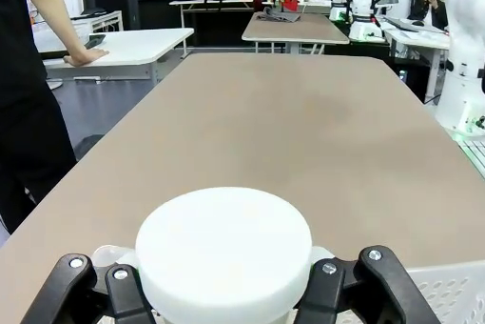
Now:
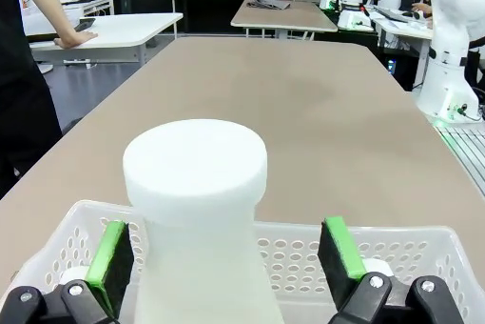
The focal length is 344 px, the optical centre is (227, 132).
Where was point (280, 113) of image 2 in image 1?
[302, 135]
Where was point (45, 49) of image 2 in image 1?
[55, 66]
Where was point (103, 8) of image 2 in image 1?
[111, 23]
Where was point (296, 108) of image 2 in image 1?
[318, 129]
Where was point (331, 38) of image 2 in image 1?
[343, 51]
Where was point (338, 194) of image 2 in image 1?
[368, 223]
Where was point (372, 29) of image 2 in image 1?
[383, 39]
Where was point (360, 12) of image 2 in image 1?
[372, 23]
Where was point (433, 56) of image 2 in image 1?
[450, 69]
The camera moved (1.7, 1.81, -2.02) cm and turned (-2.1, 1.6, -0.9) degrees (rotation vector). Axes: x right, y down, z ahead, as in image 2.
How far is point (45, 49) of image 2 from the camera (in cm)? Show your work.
In image 1: (55, 66)
Lens distortion: too large to triangulate
Estimated depth ≈ 110.3 cm
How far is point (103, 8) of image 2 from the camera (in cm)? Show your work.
In image 1: (111, 23)
Lens distortion: too large to triangulate
Estimated depth ≈ 397.4 cm
